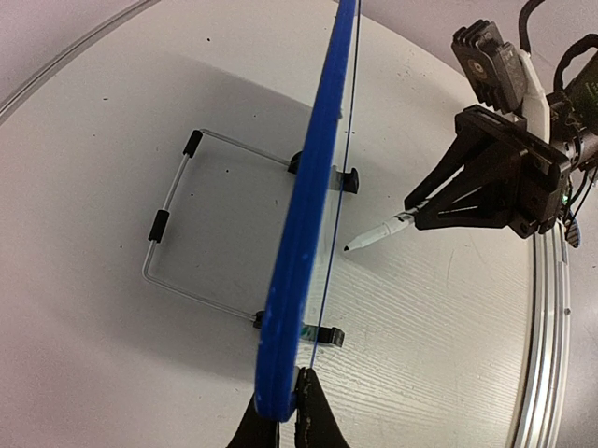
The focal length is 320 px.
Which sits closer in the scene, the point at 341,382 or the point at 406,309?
the point at 341,382

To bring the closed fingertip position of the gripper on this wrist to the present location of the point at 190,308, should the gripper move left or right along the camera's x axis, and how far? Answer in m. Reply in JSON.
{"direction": "left", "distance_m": 0.081}

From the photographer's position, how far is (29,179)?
0.783 ft

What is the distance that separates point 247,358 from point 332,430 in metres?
0.190

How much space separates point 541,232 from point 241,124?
299 millimetres

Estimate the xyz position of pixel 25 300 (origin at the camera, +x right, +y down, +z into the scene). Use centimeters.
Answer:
(-22.4, 6.9, 19.7)

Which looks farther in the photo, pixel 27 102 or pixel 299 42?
pixel 299 42

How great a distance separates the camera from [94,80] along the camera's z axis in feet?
1.008

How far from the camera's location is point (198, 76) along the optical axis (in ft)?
1.139

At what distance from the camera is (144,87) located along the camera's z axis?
0.320 m

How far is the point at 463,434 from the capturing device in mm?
245

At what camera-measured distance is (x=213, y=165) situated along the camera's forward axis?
0.300 metres

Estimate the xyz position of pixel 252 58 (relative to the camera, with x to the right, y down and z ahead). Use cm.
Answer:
(-5.1, -21.2, 38.5)

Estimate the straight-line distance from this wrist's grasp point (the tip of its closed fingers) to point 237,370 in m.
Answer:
0.157

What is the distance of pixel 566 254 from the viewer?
40.0cm

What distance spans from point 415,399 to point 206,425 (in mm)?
189

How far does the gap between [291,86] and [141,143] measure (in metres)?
0.197

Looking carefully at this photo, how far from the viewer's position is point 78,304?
21.2 centimetres

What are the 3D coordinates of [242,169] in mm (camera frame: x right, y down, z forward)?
(-47, -48, 307)

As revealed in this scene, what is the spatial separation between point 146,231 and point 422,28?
2.042 feet

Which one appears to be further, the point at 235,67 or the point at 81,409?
the point at 235,67

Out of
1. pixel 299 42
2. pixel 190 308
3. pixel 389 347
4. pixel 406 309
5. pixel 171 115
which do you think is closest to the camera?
pixel 190 308

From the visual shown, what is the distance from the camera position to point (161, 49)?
0.353 m

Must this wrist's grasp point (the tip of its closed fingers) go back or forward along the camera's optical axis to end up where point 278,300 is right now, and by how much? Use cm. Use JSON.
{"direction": "back", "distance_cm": 4.8}

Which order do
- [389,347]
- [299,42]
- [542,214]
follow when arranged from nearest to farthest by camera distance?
[542,214] → [389,347] → [299,42]

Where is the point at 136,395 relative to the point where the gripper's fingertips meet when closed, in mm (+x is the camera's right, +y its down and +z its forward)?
(-118, 84, 104)

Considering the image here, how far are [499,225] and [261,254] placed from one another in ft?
0.643
